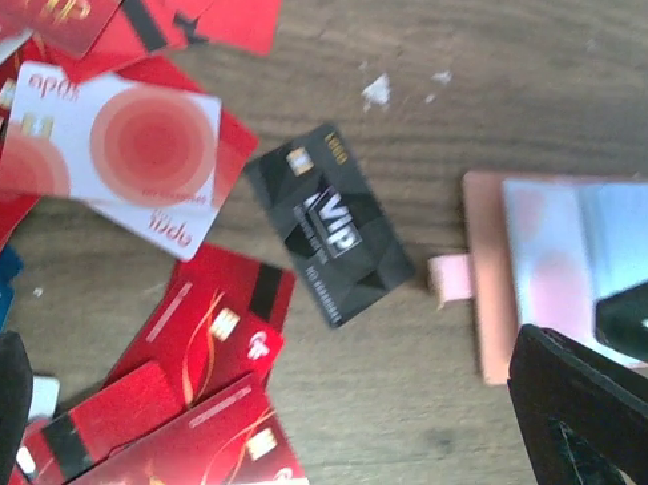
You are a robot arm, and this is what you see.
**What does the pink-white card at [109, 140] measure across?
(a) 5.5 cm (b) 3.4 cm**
(a)

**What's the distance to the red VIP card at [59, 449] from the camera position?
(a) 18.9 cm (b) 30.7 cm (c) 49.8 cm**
(a)

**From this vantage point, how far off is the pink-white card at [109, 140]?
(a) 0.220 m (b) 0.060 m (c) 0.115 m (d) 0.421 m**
(a)

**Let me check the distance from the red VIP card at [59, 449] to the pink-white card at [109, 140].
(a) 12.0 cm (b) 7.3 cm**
(a)

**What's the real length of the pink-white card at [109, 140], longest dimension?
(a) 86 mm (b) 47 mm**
(a)

